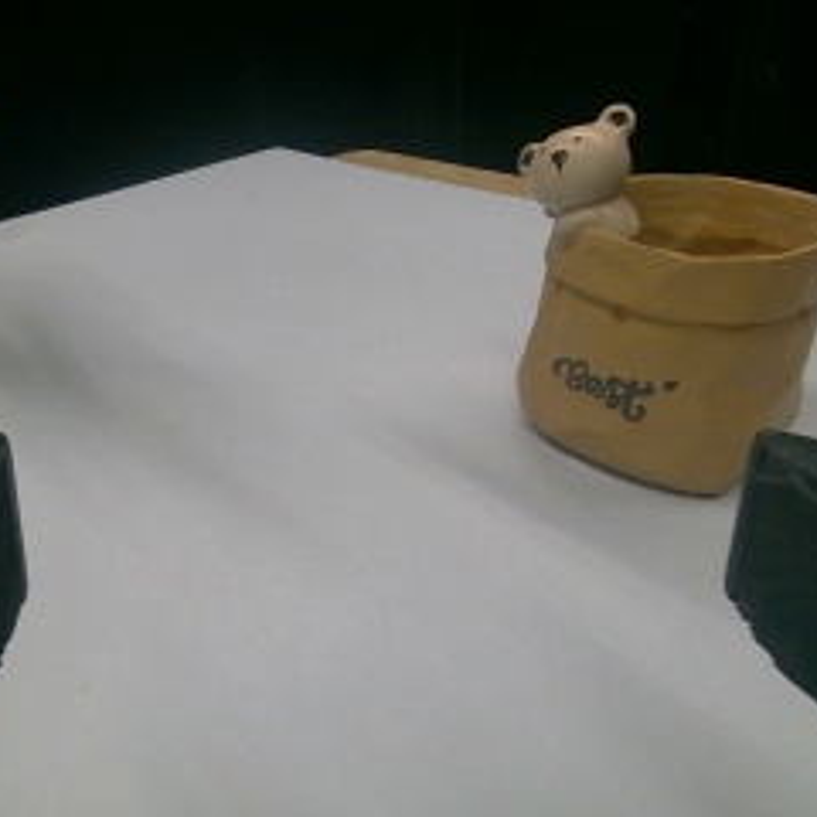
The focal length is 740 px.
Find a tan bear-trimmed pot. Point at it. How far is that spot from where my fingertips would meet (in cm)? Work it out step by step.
Where the fingertips would meet: at (363, 451), depth ≈ 11.2 cm
Tan bear-trimmed pot: at (679, 311), depth ≈ 19.7 cm
Ahead = object depth − fingertip depth = 19.7 − 11.2 = 8.5 cm
Right of the fingertips ≈ 9.1 cm
Down from the fingertips ≈ -3.2 cm
Straight-line distance = √(ahead² + right² + down²) = √(8.5² + 9.1² + (-3.2)²) = 12.9 cm
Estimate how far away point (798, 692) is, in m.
0.166
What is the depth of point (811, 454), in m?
0.076
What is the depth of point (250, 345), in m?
0.348
